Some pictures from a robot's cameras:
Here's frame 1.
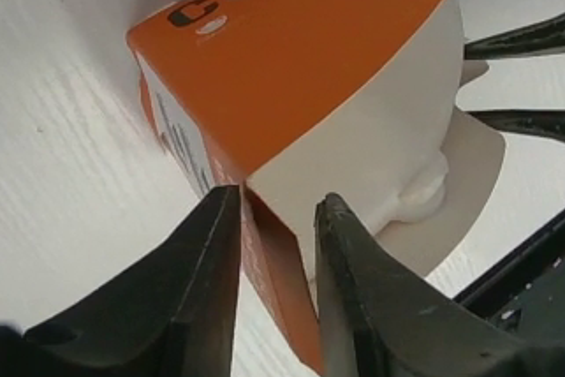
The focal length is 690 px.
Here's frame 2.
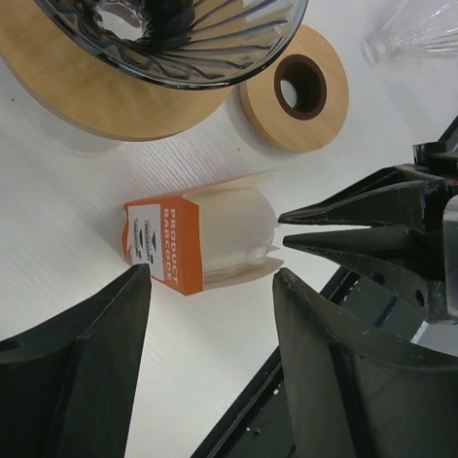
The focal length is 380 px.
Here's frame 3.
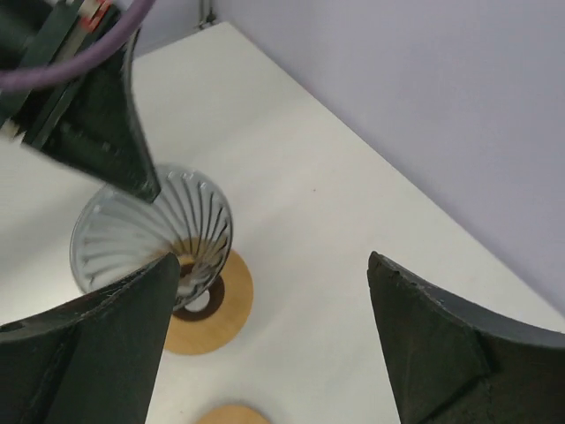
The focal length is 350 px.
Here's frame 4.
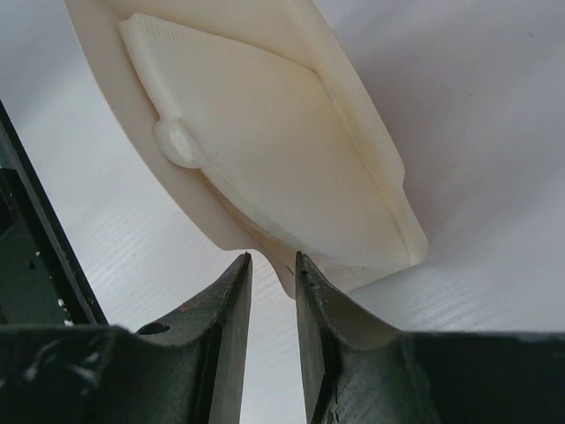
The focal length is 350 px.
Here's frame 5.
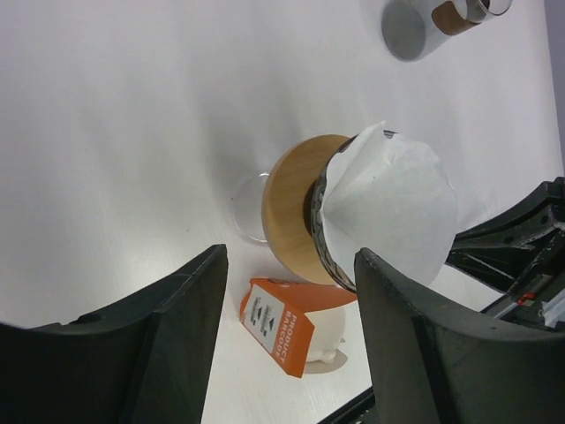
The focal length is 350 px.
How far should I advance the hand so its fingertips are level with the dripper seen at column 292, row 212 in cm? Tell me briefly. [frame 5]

About 8.4 cm along the axis.

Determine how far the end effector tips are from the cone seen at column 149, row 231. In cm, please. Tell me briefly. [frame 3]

15.0 cm from the fingertips.

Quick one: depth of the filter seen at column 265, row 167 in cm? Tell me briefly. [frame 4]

12.5 cm.

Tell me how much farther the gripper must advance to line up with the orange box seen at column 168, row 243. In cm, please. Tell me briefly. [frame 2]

The orange box seen at column 168, row 243: 4.7 cm.

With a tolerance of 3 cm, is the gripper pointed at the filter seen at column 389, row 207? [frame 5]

nope

